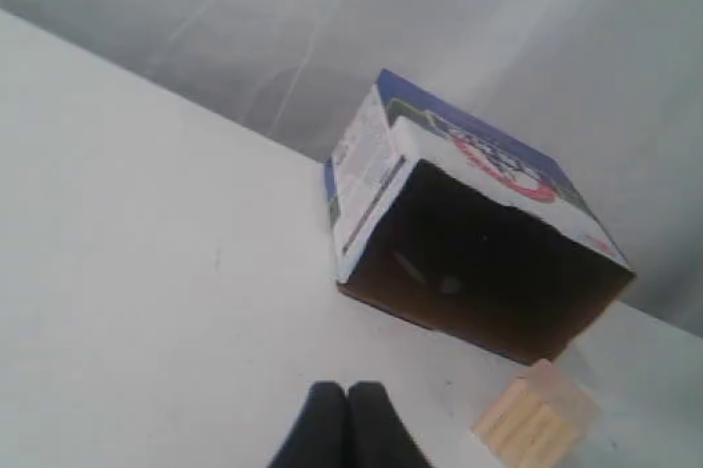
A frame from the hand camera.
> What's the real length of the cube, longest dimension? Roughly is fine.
I'd put the cube at 8 cm.
